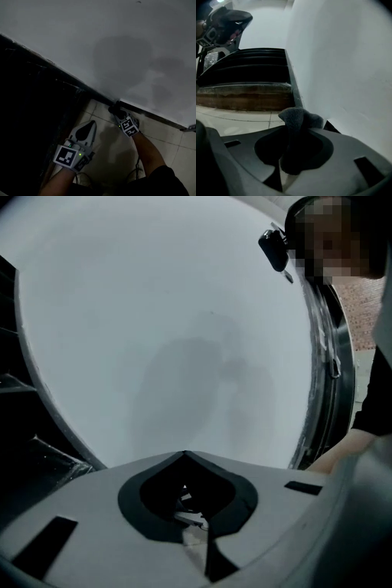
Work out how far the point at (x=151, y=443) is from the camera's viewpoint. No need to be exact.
12 inches.

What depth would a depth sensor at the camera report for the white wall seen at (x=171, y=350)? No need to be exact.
12 inches.

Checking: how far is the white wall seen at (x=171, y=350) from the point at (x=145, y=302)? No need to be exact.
7 inches.

